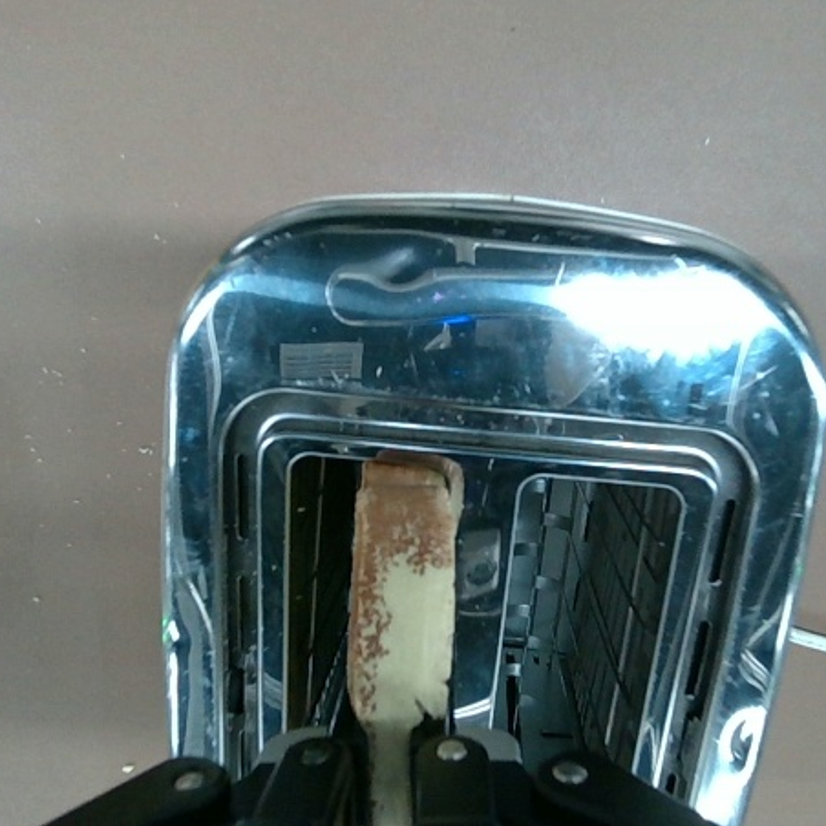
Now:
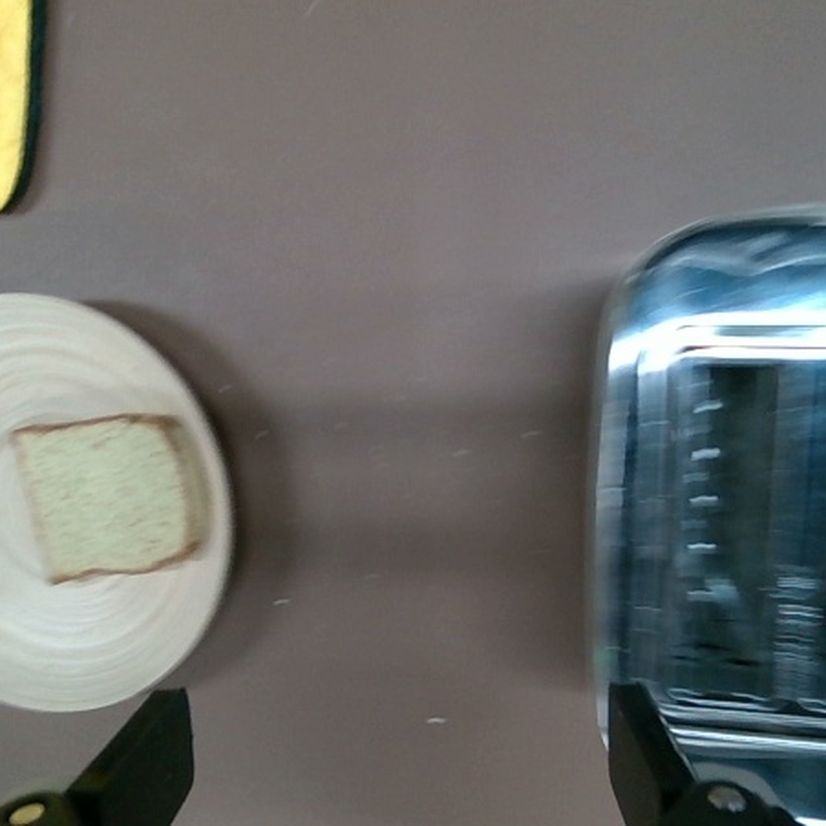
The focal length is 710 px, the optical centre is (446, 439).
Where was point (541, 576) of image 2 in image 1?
hidden
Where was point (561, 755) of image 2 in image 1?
hidden
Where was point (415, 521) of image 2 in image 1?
[87, 534]
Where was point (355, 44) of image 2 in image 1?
out of view
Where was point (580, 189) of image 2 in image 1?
[295, 97]
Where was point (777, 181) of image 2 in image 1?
[563, 116]
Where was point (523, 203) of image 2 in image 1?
[216, 111]
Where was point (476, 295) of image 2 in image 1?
[153, 239]
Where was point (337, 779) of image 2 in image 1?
out of view
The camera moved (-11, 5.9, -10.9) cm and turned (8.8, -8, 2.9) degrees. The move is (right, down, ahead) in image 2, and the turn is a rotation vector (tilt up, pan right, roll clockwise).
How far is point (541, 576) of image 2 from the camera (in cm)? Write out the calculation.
In image 1: hidden, so can't triangulate
Depth ≈ 47.6 cm
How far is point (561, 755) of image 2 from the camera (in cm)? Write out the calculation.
In image 1: hidden, so can't triangulate
Depth ≈ 49.0 cm
